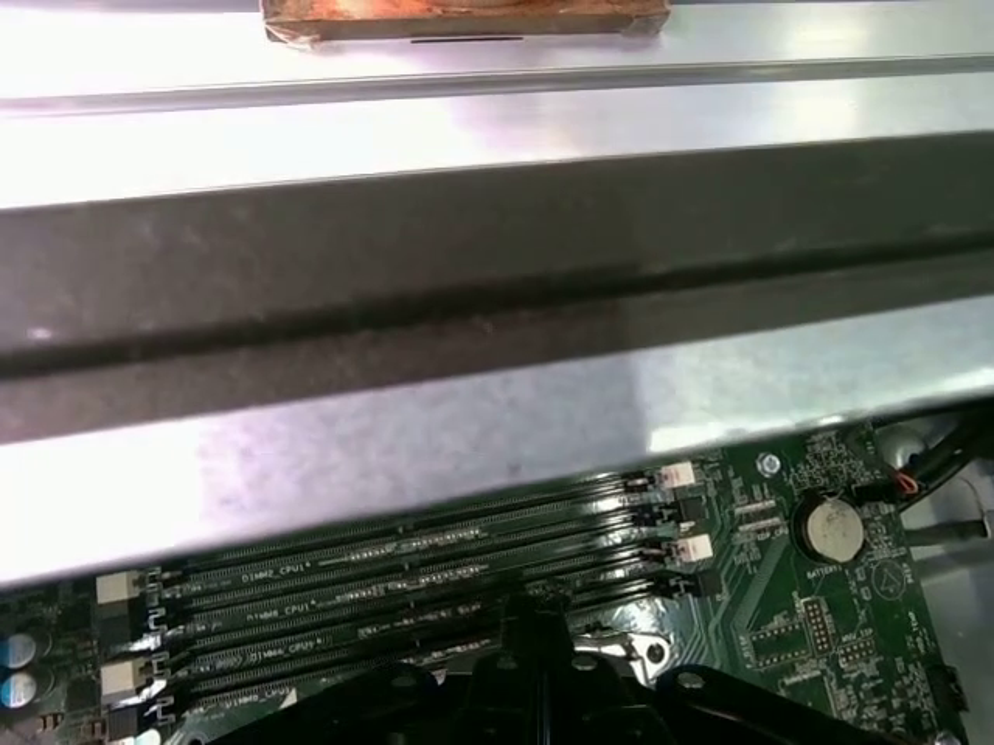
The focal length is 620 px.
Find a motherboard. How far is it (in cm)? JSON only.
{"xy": [743, 557], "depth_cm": 19.3}
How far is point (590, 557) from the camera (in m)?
0.182
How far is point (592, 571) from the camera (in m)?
0.182
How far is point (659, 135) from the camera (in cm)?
23.8
